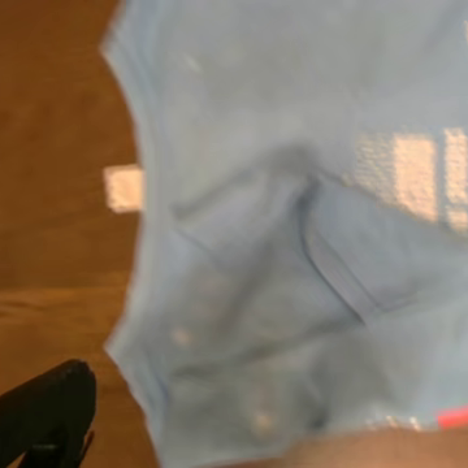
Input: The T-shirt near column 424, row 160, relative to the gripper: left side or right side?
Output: right
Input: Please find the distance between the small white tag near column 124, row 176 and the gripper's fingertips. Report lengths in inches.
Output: roughly 8.8 inches
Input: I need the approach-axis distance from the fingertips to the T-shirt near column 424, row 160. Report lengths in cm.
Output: roughly 18.7 centimetres
